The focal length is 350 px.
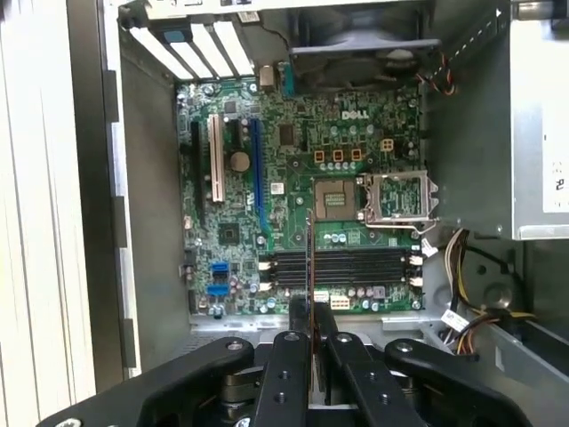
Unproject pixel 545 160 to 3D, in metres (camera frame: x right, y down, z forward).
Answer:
(0.156, -0.034, 0.208)

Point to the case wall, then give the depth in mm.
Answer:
(147, 222), 296 mm

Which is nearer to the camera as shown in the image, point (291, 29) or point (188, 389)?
point (188, 389)

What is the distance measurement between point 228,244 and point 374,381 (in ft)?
0.965

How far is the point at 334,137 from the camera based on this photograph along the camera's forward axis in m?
0.355

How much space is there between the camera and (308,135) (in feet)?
1.170

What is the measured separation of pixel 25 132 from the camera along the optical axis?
0.385 m

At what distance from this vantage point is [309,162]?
1.176ft

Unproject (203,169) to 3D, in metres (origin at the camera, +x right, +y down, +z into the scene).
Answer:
(-0.084, -0.049, 0.360)

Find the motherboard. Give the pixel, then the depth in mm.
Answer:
(268, 178), 362 mm

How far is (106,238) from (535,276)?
38.5cm

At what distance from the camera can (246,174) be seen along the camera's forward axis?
0.363 m

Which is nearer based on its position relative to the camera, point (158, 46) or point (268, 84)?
point (158, 46)

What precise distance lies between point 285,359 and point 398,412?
36mm

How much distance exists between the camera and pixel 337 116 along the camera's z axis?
0.354m

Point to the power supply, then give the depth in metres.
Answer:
[524,134], 0.208 metres

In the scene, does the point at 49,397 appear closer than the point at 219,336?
No

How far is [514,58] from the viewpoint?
0.205 m

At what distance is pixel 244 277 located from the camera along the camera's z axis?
1.217 feet

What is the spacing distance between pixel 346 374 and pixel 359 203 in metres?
0.278
